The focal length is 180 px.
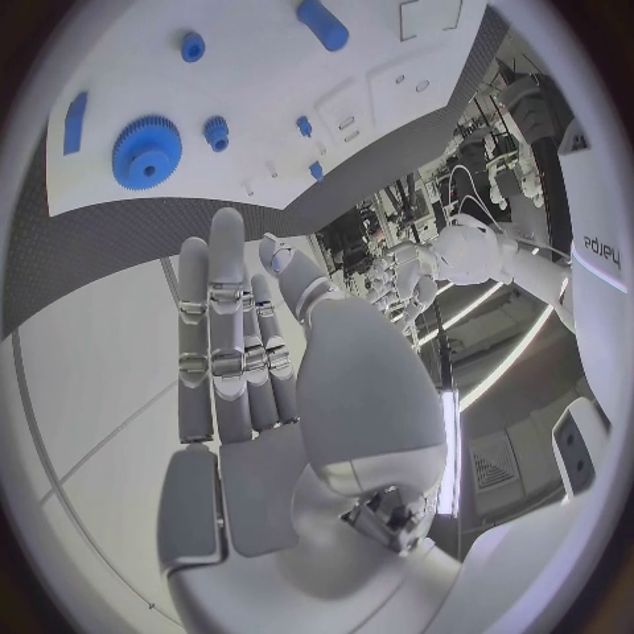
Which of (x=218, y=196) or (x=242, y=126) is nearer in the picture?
(x=242, y=126)

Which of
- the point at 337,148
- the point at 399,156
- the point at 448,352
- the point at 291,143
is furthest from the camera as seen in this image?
the point at 448,352

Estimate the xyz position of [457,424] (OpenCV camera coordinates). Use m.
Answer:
(0.505, 0.297, 0.447)

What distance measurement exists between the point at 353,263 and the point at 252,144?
5.859ft

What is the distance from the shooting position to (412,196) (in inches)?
25.62

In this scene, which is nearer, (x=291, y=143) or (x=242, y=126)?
(x=242, y=126)

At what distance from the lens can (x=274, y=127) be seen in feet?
0.513

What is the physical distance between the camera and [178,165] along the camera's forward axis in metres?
0.128

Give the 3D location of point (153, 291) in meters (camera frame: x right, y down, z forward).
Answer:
(-0.679, -0.089, 0.592)

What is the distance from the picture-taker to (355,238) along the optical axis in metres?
1.800

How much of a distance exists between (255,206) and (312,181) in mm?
123

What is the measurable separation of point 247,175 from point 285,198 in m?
0.139

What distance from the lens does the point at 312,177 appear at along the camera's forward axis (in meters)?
0.313

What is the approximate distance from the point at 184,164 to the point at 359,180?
0.437 meters

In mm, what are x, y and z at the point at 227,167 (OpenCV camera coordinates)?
(-102, -147, 176)

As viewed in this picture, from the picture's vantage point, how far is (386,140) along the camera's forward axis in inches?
11.09

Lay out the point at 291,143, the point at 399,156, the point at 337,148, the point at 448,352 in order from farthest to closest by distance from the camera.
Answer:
the point at 448,352
the point at 399,156
the point at 337,148
the point at 291,143

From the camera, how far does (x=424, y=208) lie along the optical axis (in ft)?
7.321

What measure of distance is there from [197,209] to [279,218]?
233 mm

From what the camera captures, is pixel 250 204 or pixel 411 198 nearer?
pixel 250 204

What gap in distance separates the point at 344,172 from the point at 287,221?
0.612 ft

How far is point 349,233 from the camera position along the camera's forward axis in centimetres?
181.3

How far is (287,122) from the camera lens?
157mm
